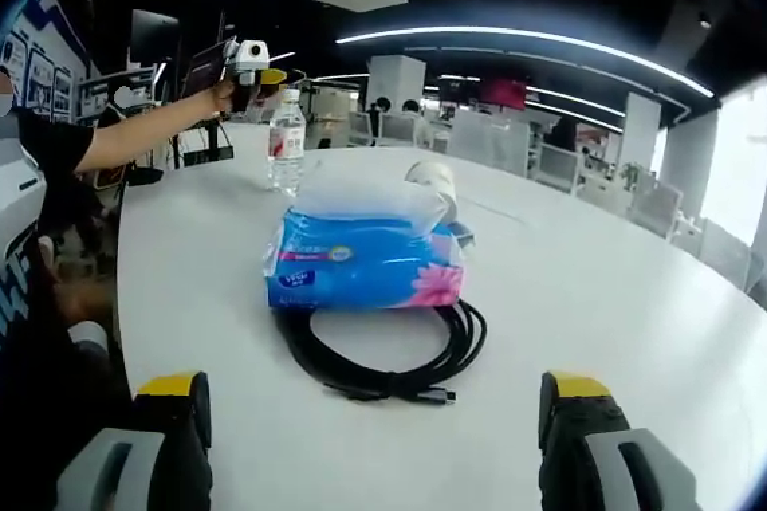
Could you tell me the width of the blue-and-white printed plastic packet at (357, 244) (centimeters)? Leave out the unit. 8.9
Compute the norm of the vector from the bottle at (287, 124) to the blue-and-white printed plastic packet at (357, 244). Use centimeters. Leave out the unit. 30.6
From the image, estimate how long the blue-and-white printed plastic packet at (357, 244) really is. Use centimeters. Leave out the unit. 13.8
